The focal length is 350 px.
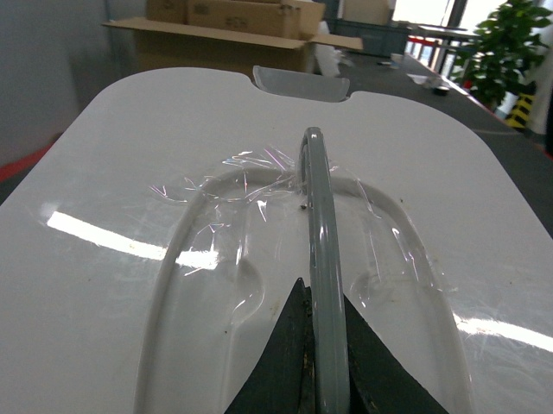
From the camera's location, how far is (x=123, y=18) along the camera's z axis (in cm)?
100.8

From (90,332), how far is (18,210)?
2.57 inches

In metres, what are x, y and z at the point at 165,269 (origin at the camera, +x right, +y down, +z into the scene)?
(-0.042, 0.019, 0.123)

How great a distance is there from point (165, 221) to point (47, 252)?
1.62 inches

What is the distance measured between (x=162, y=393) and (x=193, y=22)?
0.981 meters

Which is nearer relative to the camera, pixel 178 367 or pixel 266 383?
pixel 266 383

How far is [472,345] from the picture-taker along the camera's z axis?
116 millimetres

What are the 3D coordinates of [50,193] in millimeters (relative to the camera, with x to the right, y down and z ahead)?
(-96, -9, 143)

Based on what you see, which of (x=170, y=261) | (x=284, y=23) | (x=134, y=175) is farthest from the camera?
(x=284, y=23)

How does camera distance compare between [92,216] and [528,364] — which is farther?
[92,216]

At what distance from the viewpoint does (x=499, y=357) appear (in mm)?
114

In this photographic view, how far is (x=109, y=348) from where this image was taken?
103 millimetres

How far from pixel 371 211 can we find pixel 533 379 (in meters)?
0.082

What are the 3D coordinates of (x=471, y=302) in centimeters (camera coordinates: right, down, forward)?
(6.9, 3.3, 12.9)

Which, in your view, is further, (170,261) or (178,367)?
(170,261)

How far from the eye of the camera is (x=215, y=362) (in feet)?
0.348

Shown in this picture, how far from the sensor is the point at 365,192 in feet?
0.535

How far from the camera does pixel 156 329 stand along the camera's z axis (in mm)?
110

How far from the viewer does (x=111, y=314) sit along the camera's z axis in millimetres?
110

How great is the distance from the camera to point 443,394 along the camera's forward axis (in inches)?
4.13

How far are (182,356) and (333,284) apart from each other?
0.057 m

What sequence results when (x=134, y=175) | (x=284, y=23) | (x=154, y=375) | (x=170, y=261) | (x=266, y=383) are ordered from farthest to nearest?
(x=284, y=23), (x=134, y=175), (x=170, y=261), (x=154, y=375), (x=266, y=383)
